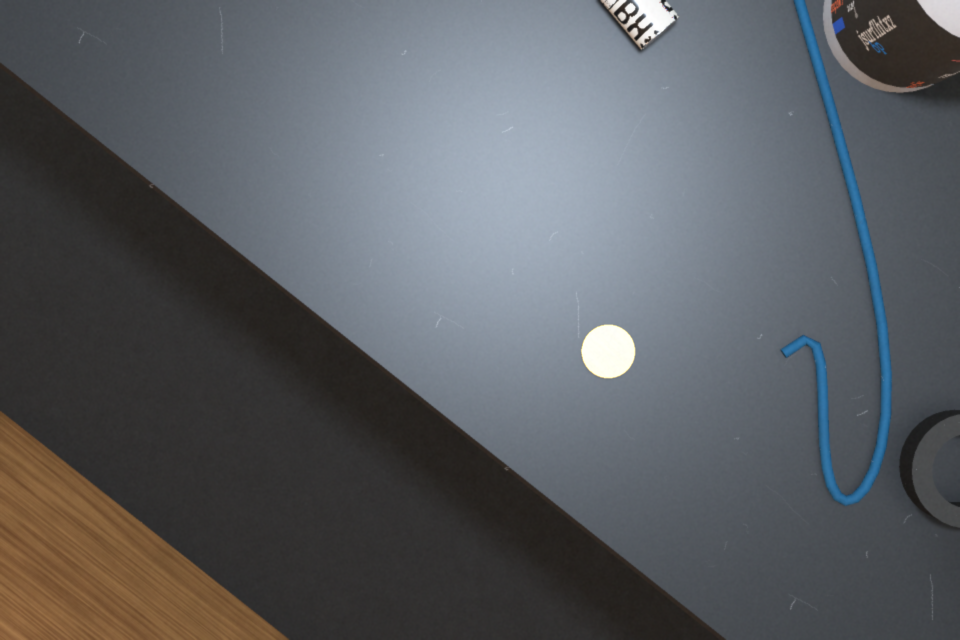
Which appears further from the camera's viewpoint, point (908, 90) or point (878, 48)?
point (908, 90)

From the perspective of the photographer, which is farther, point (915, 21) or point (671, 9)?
point (671, 9)

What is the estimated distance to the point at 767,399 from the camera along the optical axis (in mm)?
643

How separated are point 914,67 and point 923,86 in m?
0.05

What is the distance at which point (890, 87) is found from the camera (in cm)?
63.0

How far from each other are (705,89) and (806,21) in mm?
52

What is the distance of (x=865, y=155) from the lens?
0.64 m

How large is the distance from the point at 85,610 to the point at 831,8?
0.72m

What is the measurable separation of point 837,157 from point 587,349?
5.41 inches

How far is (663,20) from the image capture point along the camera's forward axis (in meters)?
0.62

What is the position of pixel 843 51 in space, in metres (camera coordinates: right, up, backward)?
(0.155, 0.114, -0.625)

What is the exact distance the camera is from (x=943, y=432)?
62.4cm

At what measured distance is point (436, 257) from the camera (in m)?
0.64

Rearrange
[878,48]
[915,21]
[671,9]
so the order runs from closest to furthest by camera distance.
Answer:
[915,21] < [878,48] < [671,9]

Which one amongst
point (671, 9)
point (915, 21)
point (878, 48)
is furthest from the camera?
point (671, 9)

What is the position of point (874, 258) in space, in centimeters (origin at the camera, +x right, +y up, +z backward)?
(17.1, 2.7, -63.7)

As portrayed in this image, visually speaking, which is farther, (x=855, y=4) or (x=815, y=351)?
(x=815, y=351)

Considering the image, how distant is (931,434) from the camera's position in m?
0.62

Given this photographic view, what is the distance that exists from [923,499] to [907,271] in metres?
0.10

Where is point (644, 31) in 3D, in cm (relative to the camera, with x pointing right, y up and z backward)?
(7.0, 12.2, -62.1)

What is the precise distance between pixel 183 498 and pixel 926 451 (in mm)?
877

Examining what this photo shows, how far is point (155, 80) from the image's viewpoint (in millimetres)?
640

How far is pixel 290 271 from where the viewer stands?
0.64 metres
